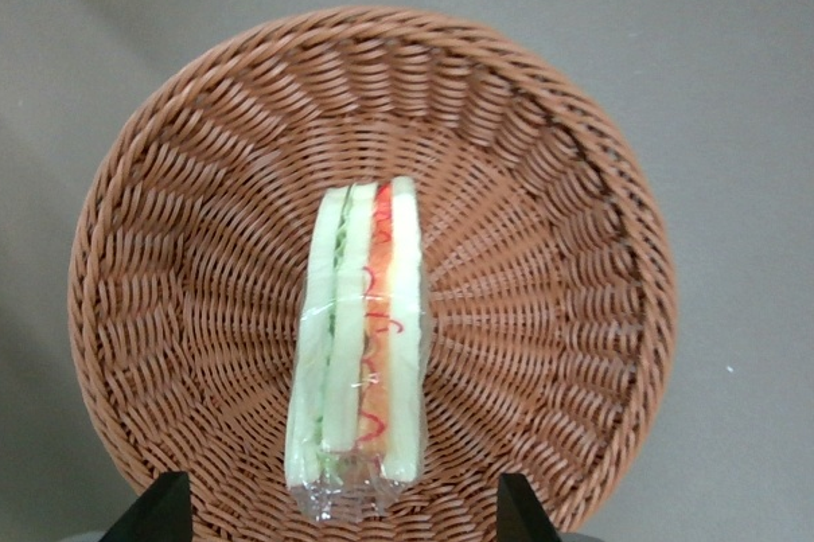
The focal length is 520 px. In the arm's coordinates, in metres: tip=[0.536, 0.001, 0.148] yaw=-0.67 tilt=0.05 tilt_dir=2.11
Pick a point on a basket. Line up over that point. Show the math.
Basket: pixel (549, 265)
Going straight down, the gripper lands at: (355, 452)
Gap right in the picture ≈ 0.095 m
Gap up in the picture ≈ 0.059 m
Picture right, in the arm's axes = (cos(yaw), sin(yaw)) = (cos(-0.67), sin(-0.67)) = (0.784, -0.621)
Picture up, in the arm's axes = (-sin(yaw), cos(yaw)) = (0.621, 0.784)
Move = gap right * picture right + gap up * picture up = 0.095 * (0.784, -0.621) + 0.059 * (0.621, 0.784) = (0.111, -0.013) m
Target = tip + move = (0.536, 0.001) + (0.111, -0.013) = (0.647, -0.012) m
Distance to move = sqrt(0.111^2 + (-0.013)^2) = 0.112 m
Lined up already (within 0.02 m)? 0.112 >= 0.02, so no
